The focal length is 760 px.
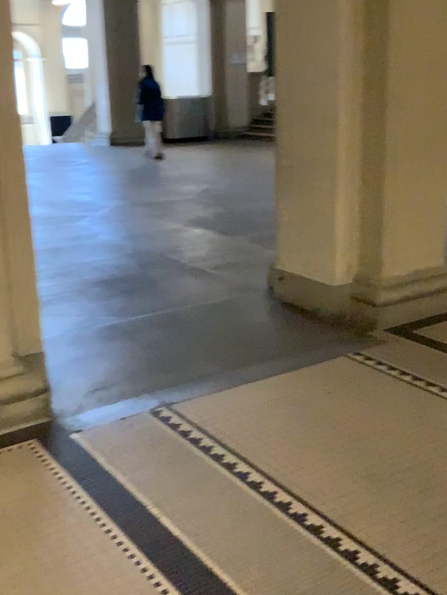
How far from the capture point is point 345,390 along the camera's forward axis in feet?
11.3

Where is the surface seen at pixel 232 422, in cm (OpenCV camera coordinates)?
(4, 51, 315)

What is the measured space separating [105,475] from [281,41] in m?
2.75

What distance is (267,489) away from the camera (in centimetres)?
262

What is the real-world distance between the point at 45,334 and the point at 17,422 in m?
1.26

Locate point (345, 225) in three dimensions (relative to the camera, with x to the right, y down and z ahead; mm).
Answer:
(707, -419, 4355)

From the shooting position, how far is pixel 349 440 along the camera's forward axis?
2.96 metres

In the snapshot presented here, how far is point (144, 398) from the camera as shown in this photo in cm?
344

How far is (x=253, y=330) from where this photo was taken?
4302mm

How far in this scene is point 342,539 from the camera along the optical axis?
92.2 inches

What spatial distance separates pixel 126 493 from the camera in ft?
8.63

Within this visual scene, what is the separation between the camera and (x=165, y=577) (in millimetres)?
2185

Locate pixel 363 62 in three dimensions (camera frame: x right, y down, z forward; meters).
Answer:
(0.77, -1.29, 4.08)

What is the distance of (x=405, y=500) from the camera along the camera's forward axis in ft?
8.30

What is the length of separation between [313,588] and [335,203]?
2627 millimetres
